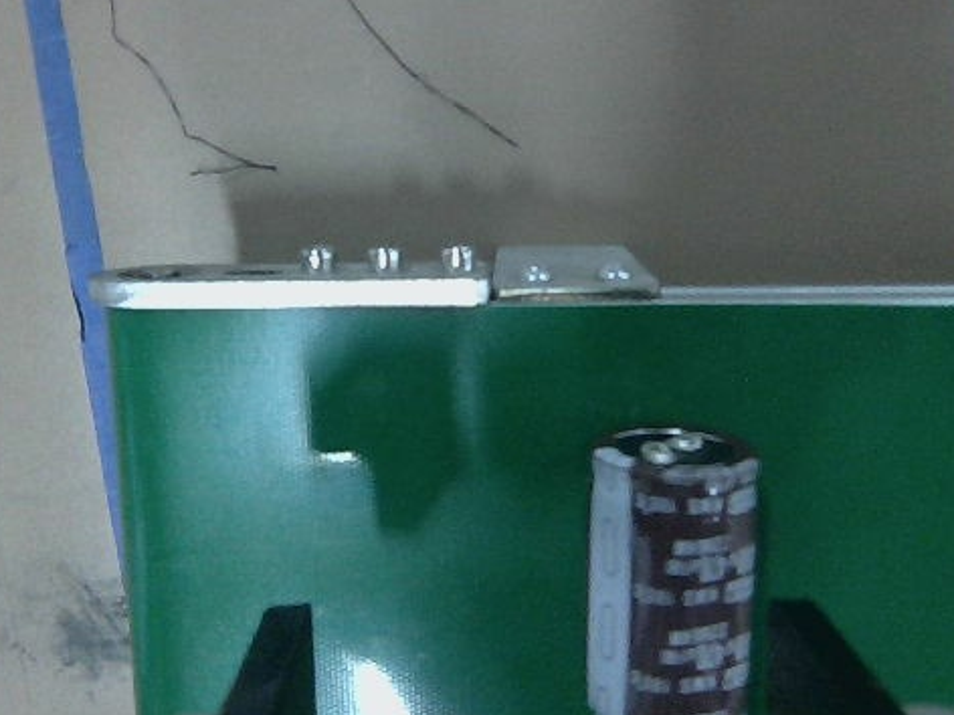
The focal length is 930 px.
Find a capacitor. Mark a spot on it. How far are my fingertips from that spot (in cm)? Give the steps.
Where the fingertips would meet: pixel (534, 639), depth ≈ 16.0 cm
Capacitor: pixel (674, 491), depth ≈ 17.4 cm
Forward = object depth - fingertip depth = 17.4 - 16.0 = 1.4 cm
Right of the fingertips ≈ 2.7 cm
Down from the fingertips ≈ -2.3 cm
Distance = √(forward² + right² + down²) = √(1.4² + 2.7² + (-2.3)²) = 3.8 cm
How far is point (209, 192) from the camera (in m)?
0.254
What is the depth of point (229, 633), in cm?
19.8
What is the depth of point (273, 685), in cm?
12.5
